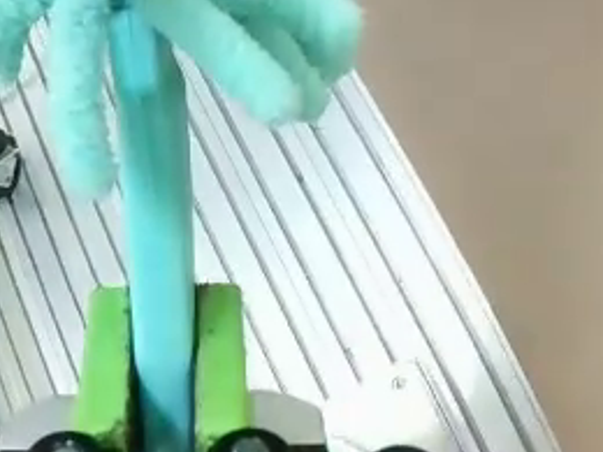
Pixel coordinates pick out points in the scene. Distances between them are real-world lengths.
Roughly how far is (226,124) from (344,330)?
0.638 feet

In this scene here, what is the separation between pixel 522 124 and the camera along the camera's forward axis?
0.448m

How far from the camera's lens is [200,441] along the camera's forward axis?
11.3 cm

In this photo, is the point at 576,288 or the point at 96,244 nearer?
the point at 576,288

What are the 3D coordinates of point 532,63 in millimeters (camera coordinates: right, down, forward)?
(129, -85, 445)

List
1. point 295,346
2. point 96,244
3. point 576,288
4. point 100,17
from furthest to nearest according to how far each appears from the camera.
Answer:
point 96,244 → point 295,346 → point 576,288 → point 100,17

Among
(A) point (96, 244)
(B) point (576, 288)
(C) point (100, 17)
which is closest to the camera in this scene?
(C) point (100, 17)

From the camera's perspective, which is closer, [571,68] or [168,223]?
[168,223]

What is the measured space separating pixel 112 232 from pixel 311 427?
0.628 m

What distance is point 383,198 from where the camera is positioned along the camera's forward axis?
24.66 inches

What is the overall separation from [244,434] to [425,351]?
50.4 centimetres

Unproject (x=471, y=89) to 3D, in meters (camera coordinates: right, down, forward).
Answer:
(0.096, -0.074, 0.460)

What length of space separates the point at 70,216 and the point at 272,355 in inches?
9.18

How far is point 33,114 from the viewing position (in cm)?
76.6

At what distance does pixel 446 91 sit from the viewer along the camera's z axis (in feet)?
1.527

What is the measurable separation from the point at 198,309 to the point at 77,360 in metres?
0.633

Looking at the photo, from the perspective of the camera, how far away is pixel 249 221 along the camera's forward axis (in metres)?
0.671

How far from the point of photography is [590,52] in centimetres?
43.2

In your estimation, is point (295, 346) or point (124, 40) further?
point (295, 346)

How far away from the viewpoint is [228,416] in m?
0.115

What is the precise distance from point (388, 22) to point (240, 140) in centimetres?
22.5

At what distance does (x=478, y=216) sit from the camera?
45.6cm

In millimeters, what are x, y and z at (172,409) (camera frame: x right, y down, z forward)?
(-19, 29, 129)
